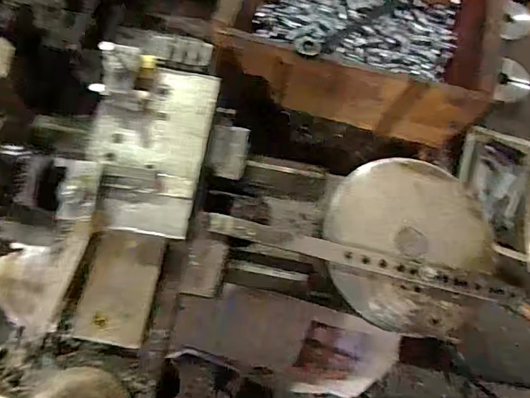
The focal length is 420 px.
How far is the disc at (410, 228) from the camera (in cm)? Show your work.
Edge pixels: (409, 159), (409, 336)
Real size: about 19.5 cm
Size in pixels = 336 - 159 = 177 px
Depth = focal length * real size / size in pixels = 420 * 19.5 / 177 = 46.3 cm
